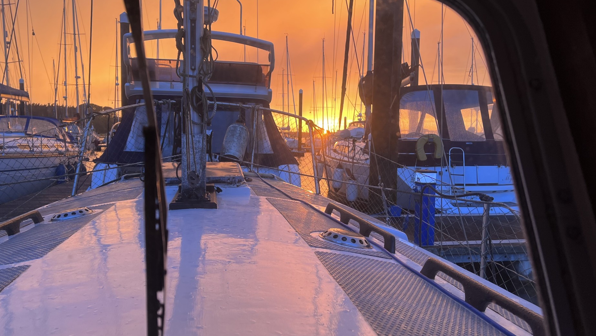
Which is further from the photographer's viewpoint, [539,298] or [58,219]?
[58,219]

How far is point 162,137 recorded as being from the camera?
548 cm

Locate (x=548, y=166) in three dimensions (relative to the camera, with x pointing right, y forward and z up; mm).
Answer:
(608, 922, 3)

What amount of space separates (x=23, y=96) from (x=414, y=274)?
575 inches

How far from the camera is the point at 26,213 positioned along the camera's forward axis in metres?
2.57

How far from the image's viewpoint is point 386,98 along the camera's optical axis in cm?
674

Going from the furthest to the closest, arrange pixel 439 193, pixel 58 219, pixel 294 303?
pixel 439 193, pixel 58 219, pixel 294 303

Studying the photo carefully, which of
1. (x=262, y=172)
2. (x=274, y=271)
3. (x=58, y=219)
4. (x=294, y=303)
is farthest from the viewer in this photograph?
(x=262, y=172)

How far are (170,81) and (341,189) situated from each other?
5.23m

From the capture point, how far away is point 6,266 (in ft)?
5.96

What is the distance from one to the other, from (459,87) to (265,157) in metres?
5.14

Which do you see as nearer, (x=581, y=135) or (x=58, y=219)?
(x=581, y=135)

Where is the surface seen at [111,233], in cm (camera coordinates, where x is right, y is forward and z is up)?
(-110, 222, -39)

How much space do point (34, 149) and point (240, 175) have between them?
30.6 ft

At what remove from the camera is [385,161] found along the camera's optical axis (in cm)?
685

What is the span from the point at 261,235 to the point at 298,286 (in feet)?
2.18

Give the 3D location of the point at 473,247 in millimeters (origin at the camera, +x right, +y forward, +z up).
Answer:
(2331, 5028, -1046)

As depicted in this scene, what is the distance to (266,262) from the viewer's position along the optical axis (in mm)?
1782

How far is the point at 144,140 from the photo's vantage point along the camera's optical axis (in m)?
0.51

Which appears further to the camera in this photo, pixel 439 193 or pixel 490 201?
pixel 439 193

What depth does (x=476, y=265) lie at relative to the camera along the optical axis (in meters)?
5.12

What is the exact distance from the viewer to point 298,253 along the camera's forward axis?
198 centimetres

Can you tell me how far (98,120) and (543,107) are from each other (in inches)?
252
